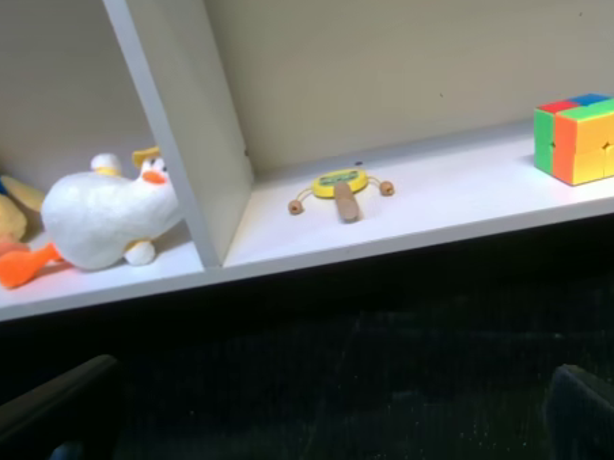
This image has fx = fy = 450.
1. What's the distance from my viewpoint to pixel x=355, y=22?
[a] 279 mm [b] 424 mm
[b] 424 mm
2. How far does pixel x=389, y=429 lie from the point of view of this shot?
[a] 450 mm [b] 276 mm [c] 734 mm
[b] 276 mm
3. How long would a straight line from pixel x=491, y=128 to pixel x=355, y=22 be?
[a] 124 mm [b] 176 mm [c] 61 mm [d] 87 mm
[b] 176 mm
